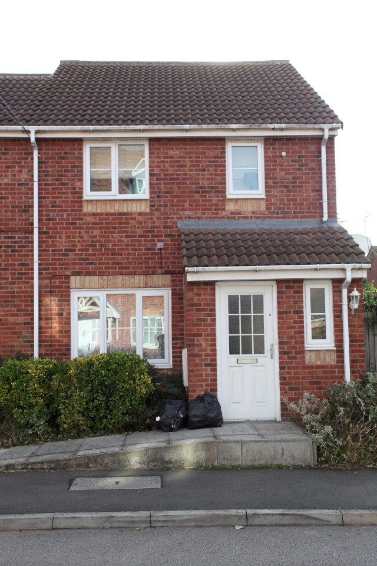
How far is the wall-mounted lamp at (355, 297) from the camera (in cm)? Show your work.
Opposite edges: (355, 287), (354, 310)
Actual span ~ 38.0 cm
Span in pixels = sqrt((355 - 354)**2 + (310 - 287)**2) = 23 px
Focal length ~ 500 px
Distance from the camera = focal length * actual span / span in pixels = 500 * 38.0 / 23 = 826.1 cm
